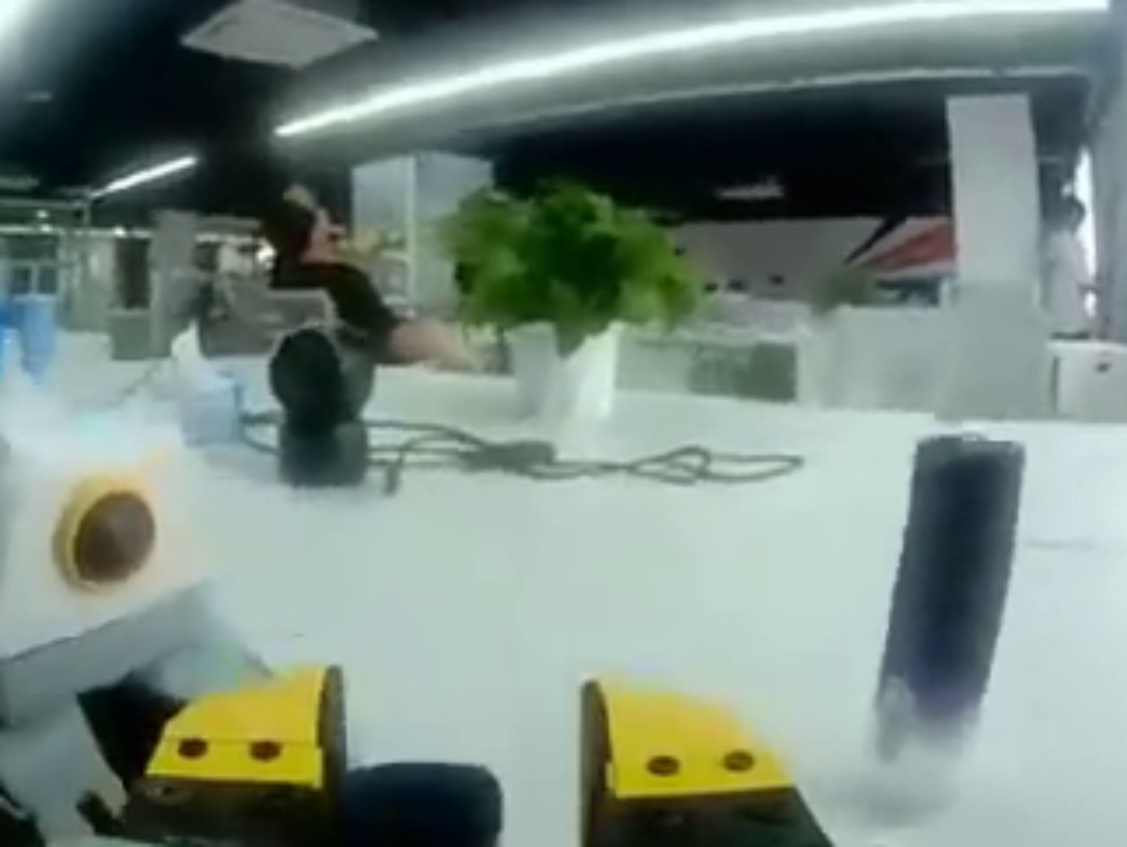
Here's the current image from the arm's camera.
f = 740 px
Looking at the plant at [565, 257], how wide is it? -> That'd be about 11.1 in.
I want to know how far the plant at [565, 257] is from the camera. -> I'd estimate 36.7 in.
